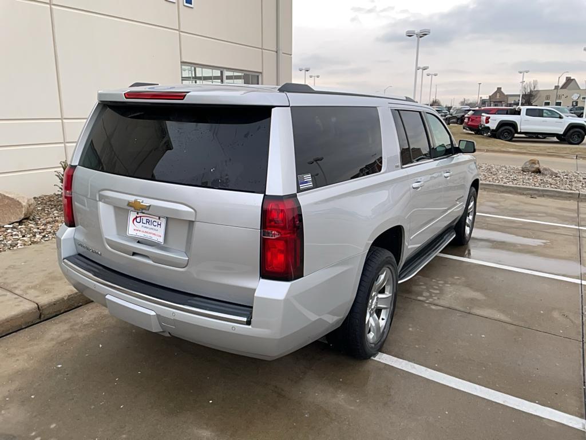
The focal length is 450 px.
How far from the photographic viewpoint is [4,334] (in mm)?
3607

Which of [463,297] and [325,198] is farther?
[463,297]

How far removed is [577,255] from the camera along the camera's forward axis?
596 centimetres

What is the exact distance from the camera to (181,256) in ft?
8.21

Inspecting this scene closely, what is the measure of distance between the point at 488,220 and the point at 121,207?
22.2 feet

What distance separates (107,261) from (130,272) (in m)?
0.23

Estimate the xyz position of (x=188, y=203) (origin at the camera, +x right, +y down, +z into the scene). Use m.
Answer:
(-0.56, -0.09, 2.42)

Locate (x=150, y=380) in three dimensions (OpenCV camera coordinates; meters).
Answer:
(-0.98, 1.10, 3.08)

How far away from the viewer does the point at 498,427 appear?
269cm

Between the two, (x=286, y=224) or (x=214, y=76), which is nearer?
(x=286, y=224)

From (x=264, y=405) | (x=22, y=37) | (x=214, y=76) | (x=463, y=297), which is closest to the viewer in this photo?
(x=264, y=405)

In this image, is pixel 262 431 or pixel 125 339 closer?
pixel 262 431

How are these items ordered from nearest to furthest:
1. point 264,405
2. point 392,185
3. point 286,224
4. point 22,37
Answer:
point 286,224 < point 264,405 < point 392,185 < point 22,37

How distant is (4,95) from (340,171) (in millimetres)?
6632

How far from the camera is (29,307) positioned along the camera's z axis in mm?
3795

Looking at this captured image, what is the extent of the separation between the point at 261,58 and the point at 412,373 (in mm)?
10972

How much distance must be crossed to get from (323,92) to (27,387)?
276cm

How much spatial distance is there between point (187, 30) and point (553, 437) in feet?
33.2

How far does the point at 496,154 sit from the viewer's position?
59.9 ft

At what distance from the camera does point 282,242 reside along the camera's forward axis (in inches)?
90.9

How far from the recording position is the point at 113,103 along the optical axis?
2943 mm

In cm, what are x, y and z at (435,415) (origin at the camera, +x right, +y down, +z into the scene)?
(88, 121, 277)

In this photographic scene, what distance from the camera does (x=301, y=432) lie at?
102 inches
